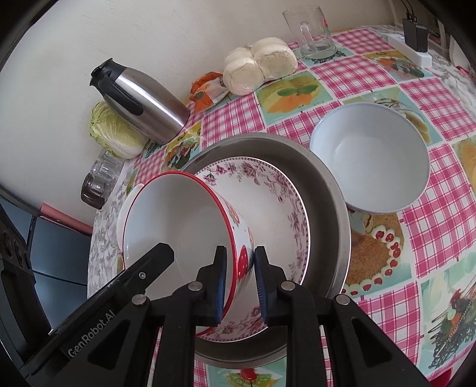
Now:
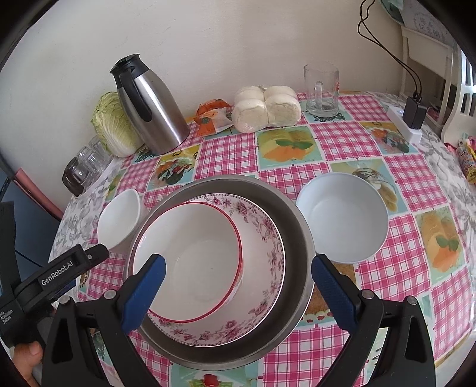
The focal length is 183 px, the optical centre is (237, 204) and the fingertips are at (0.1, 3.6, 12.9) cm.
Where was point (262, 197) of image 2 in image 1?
[271, 152]
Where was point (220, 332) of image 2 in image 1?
[245, 322]
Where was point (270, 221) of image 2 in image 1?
[282, 176]
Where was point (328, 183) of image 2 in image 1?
[345, 118]
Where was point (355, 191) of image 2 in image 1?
[380, 122]
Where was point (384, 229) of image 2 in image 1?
[426, 163]
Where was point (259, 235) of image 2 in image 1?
[275, 195]
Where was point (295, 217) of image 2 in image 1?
[312, 165]
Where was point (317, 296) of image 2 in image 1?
[358, 262]
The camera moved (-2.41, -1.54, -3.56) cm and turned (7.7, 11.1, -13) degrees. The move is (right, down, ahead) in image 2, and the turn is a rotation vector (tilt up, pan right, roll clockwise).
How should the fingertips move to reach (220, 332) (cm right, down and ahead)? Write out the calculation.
Match in image 1: (245, 322)
Lens distortion: significant, but it mostly cancels in the depth
Corrected for the turn = (245, 322) rotated by (-7.7, -11.1, 13) degrees = (175, 358)
Disparity in x = 175 - 220 = -45 px
Pixels from centre = 175 - 237 = -62 px
Depth = (focal length · move right - pixels from centre · move ahead) / disparity = (183 · (-2.41) - (-62) · (-3.56)) / (-45) = (-441.03 - 220.72) / (-45) = -661.75 / (-45) = 14.7 cm
Right of the camera ≈ -1.7 cm
Down from the camera ≈ 12.6 cm
From the fingertips = (right, down, depth) - fingertips = (-1.7, 12.6, 14.7) - (0.1, 3.6, 12.9) = (-1.8, 9.0, 1.8) cm
Between the fingers? no
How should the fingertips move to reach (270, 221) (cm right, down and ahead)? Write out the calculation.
Match in image 1: (282, 176)
Lens distortion: small
Corrected for the turn = (282, 176) rotated by (-7.7, -11.1, 13) degrees = (248, 208)
Disparity in x = 248 - 270 = -22 px
Pixels from centre = 248 - 237 = 11 px
Depth = (focal length · move right - pixels from centre · move ahead) / disparity = (183 · (-2.41) - 11 · (-3.56)) / (-22) = (-441.03 - (-39.16)) / (-22) = -401.87 / (-22) = 18.3 cm
Right of the camera = (x - centre x) · depth / focal length = (270 - 237) · 18.3 / 183 = 3.3 cm
Down from the camera = (y - centre y) · depth / focal length = (221 - 204) · 18.3 / 183 = 1.7 cm
From the fingertips = (right, down, depth) - fingertips = (3.3, 1.7, 18.3) - (0.1, 3.6, 12.9) = (3.2, -1.9, 5.4) cm
Between the fingers? no
